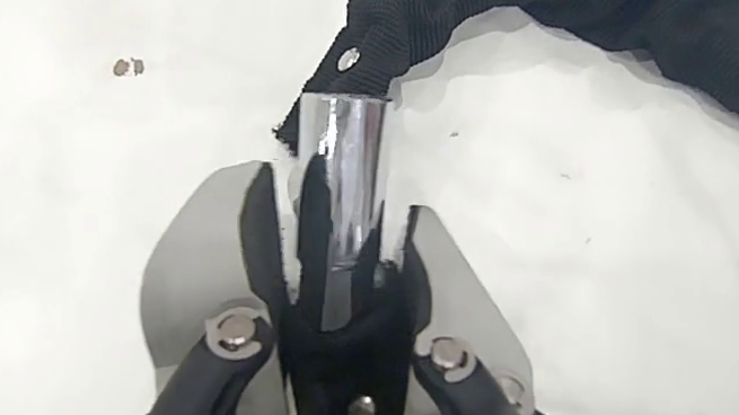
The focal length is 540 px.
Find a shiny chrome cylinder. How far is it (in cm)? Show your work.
Pixel: (343, 129)
Opposite edges: (337, 327), (344, 95)
Apparent size = √((344 - 337)² + (327 - 95)²) = 232 px
Physical size ≈ 4.8 cm
Distance from the camera = focal length × physical size / apparent size = 540 × 4.8 / 232 = 11.2 cm
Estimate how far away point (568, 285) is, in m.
0.135
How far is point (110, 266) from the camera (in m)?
0.143
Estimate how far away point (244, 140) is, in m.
0.149
